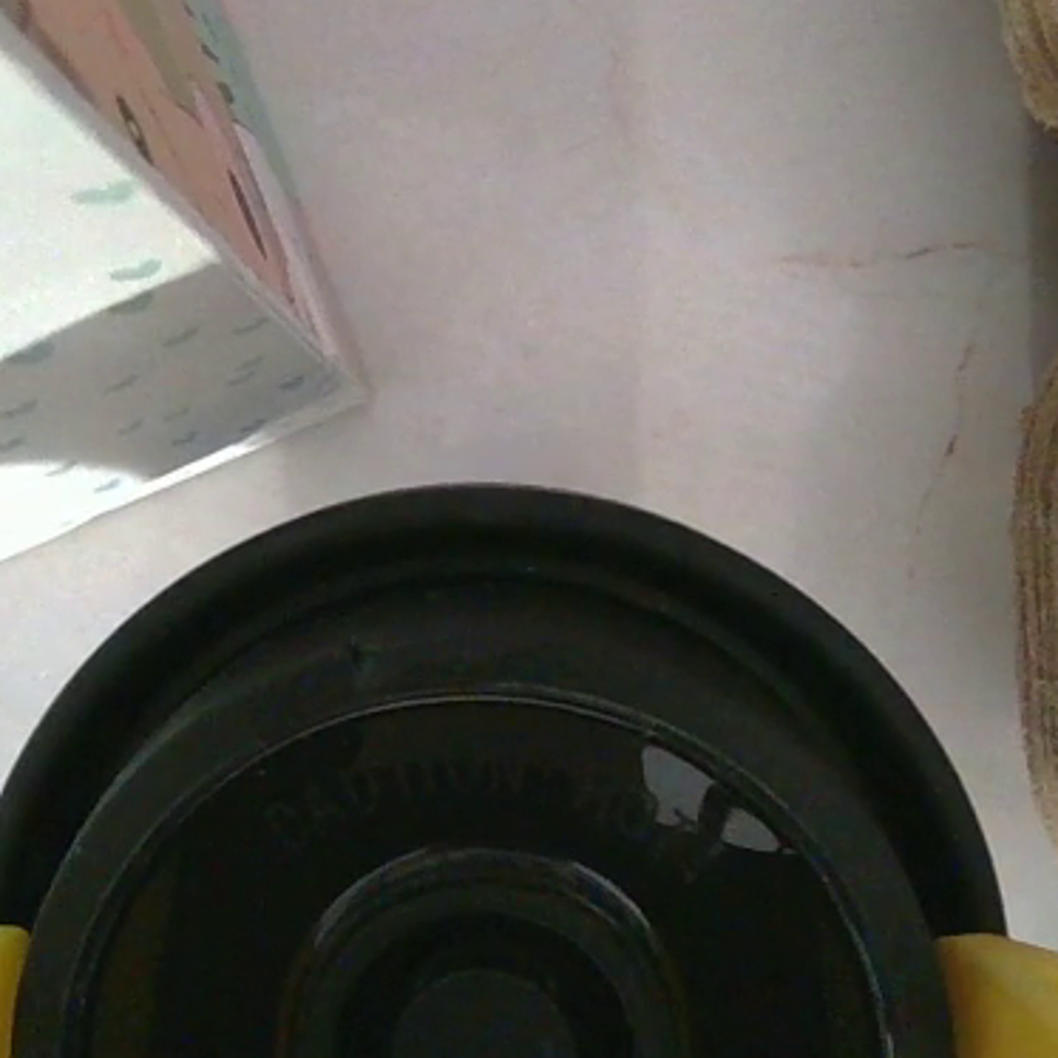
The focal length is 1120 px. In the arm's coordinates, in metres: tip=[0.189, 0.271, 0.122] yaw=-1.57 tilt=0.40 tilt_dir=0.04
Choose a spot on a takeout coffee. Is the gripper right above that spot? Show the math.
Takeout coffee: at (477, 761)
Going straight down, the gripper lands at: (481, 988)
Error right in the picture ≈ 0.000 m
Error up in the picture ≈ 0.022 m
Picture right, in the arm's axes = (cos(yaw), sin(yaw)) = (cos(-1.57), sin(-1.57)) = (0.001, -1.000)
Picture up, in the arm's axes = (-sin(yaw), cos(yaw)) = (1.000, 0.001)
Move = error right × picture right + error up × picture up = 0.000 × (0.001, -1.000) + 0.022 × (1.000, 0.001) = (0.022, 0.000) m
Goal = tip + move = (0.189, 0.271) + (0.022, 0.000) = (0.211, 0.271) m
Length of the move = √(0.022² + 0.000²) = 0.022 m
Lined up (within 0.02 m)? 0.022 ≥ 0.02, so no
